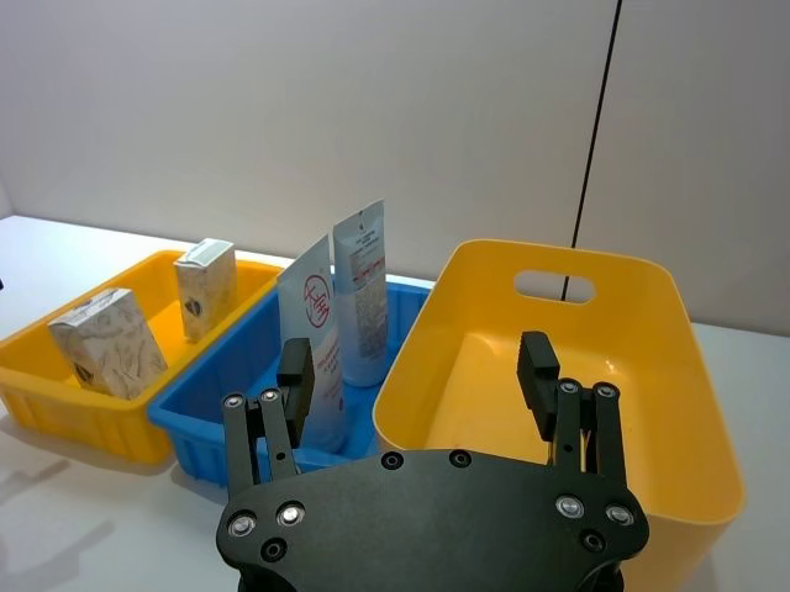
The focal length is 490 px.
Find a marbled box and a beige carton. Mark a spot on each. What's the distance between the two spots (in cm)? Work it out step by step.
Marbled box: at (108, 343), depth ≈ 39.3 cm
Beige carton: at (204, 285), depth ≈ 47.3 cm
Gap in the image plane ≈ 6.8 cm
Depth gap = 47.3 - 39.3 = 8.0 cm
Distance = √(gap in the image plane² + depth gap²) = √(6.8² + 8.0²) = 10.5 cm
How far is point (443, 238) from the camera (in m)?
0.66
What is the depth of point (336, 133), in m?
0.62
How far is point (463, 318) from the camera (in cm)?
53.1
